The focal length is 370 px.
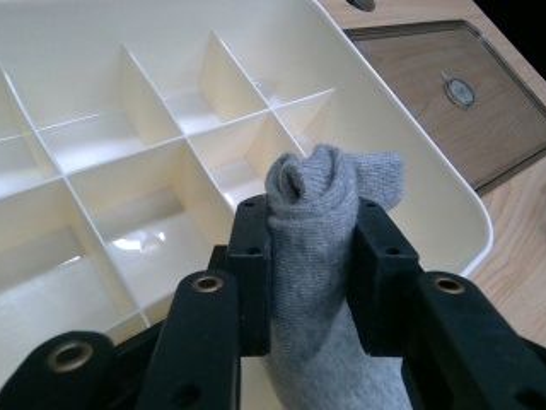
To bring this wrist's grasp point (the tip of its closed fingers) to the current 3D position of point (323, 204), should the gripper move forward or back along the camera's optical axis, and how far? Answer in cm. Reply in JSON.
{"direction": "back", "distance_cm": 3.0}

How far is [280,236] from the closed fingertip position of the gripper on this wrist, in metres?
0.028

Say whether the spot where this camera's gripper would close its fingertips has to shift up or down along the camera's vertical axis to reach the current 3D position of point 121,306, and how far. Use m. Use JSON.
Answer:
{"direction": "down", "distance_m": 0.039}

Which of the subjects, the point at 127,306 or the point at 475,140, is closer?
the point at 127,306

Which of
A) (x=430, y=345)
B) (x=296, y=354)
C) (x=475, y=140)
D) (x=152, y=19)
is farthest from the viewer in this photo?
(x=475, y=140)

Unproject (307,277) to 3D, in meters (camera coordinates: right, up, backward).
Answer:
(0.008, -0.017, -0.088)

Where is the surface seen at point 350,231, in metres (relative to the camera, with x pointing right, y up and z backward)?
(0.019, -0.006, -0.089)

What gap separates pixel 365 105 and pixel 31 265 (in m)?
0.204

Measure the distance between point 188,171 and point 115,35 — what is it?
7.8 cm

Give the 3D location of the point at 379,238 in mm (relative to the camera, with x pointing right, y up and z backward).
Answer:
(23, -7, -82)

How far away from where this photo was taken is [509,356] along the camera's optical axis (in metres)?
0.052

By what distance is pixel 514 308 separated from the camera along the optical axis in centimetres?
28.7

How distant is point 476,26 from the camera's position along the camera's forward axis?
0.516 meters

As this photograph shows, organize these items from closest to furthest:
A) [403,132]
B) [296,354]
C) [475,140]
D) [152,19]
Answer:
[296,354]
[152,19]
[403,132]
[475,140]

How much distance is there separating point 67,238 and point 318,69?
0.183 m

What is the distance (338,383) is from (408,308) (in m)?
0.031

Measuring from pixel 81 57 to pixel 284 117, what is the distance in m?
0.116

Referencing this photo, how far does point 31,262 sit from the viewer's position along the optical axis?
175 mm

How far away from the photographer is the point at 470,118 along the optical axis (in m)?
0.391

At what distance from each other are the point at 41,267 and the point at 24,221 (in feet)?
0.090

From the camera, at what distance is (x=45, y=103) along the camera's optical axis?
0.194 meters

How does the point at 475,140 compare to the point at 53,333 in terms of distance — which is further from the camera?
the point at 475,140

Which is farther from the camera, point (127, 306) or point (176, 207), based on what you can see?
point (176, 207)

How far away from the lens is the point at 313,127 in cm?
27.0

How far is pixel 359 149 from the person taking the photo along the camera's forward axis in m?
0.249

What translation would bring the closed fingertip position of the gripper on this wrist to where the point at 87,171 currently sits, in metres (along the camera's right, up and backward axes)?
(-0.088, 0.022, -0.045)

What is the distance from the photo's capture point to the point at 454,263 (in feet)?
0.633
